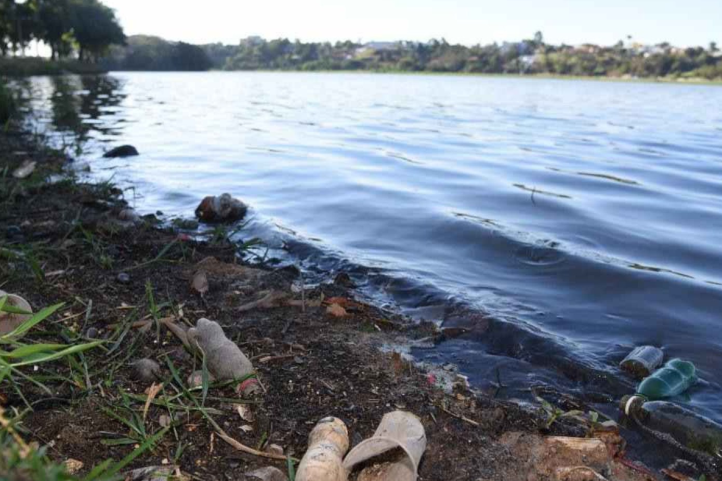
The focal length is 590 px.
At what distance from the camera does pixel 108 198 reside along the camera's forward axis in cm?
790

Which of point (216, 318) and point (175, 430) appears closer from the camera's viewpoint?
point (175, 430)

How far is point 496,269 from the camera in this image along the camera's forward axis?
628cm

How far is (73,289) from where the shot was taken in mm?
4270

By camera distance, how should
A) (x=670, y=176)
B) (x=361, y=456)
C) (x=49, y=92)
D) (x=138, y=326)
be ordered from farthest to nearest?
(x=49, y=92), (x=670, y=176), (x=138, y=326), (x=361, y=456)

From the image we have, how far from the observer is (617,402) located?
3.66 metres

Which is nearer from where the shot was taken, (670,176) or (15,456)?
(15,456)

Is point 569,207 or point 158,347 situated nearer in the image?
point 158,347

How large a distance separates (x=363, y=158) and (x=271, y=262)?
24.3 ft

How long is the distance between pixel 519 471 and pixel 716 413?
169 cm

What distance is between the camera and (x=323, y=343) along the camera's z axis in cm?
391

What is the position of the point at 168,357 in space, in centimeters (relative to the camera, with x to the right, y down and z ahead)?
(-107, 65, 319)

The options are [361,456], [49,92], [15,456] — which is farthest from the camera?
[49,92]

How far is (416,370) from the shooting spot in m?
3.72

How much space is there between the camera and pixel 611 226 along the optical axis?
790 centimetres

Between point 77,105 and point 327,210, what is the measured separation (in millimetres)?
20279

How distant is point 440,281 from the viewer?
19.0ft

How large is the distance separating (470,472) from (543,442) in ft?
1.71

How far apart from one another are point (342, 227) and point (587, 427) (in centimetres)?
485

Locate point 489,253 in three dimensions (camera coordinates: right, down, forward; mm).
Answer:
(1460, 149, 6780)

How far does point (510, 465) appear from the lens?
279cm

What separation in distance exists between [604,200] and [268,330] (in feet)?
23.3

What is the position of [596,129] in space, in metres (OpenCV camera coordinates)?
(8.16, -3.86, 20.82)
